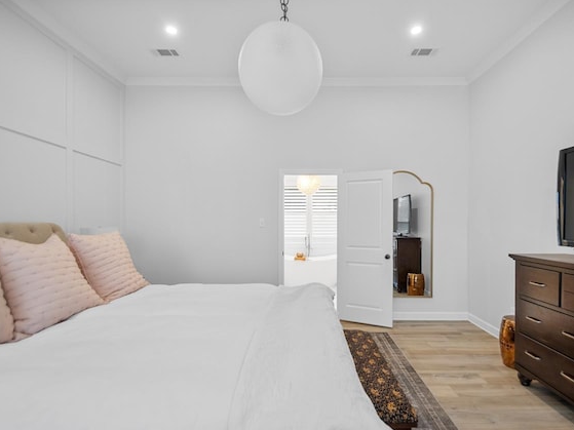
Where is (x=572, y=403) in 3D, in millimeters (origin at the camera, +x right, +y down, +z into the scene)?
(1730, 1144, 1818)

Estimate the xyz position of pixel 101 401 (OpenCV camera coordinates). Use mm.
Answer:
(-536, 542, 934)

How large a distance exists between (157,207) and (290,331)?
3.15 metres

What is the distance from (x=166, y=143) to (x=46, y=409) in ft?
11.6

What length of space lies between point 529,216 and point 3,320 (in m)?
3.75

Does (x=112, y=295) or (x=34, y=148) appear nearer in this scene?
(x=112, y=295)

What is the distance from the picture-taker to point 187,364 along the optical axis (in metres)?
1.12

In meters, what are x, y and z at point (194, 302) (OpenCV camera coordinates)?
(-0.58, 0.55, 2.01)

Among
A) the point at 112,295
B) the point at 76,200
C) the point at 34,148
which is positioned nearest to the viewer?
the point at 112,295

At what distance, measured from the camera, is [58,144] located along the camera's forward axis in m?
2.90

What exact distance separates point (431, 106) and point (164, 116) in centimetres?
337

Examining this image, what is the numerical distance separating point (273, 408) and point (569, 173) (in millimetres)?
2461

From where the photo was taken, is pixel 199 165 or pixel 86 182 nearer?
pixel 86 182

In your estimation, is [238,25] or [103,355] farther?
[238,25]

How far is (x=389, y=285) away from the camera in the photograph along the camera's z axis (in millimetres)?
3611

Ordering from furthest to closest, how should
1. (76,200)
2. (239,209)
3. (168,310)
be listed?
(239,209)
(76,200)
(168,310)

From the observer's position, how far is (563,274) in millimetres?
1894

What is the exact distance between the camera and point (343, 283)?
388 centimetres

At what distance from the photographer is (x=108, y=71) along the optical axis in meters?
3.62

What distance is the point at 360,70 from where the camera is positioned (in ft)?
12.0

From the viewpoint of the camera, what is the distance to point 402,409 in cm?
159

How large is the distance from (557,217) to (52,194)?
4113mm

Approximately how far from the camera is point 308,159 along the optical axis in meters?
3.95
